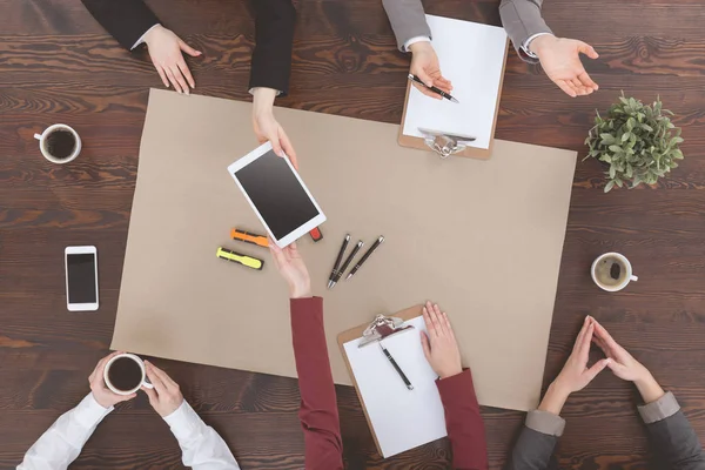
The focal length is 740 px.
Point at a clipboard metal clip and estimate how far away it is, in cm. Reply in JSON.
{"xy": [382, 329], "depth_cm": 166.7}
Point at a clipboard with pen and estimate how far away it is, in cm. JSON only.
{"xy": [468, 92], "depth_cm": 167.0}
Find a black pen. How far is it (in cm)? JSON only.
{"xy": [432, 88], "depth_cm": 163.9}
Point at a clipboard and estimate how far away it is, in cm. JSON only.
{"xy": [357, 335], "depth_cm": 167.3}
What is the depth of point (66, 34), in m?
1.69
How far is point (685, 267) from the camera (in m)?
1.71
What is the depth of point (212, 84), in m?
1.69
